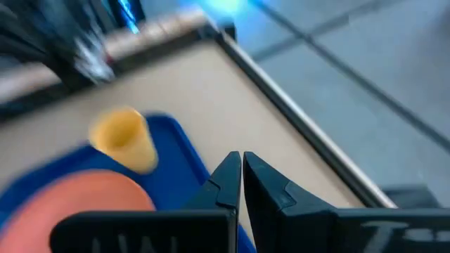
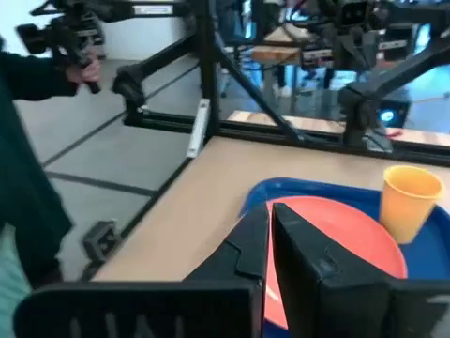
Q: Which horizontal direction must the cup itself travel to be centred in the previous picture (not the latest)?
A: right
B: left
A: A: right
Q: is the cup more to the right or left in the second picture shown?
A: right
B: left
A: A: right
